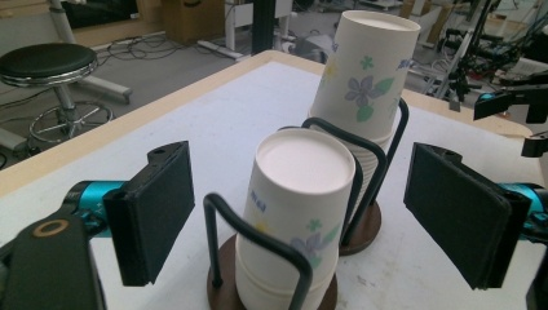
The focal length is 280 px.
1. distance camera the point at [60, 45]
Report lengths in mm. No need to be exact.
1118 millimeters
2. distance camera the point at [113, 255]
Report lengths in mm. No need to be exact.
247 millimeters
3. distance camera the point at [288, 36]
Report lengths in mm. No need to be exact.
2694 millimeters
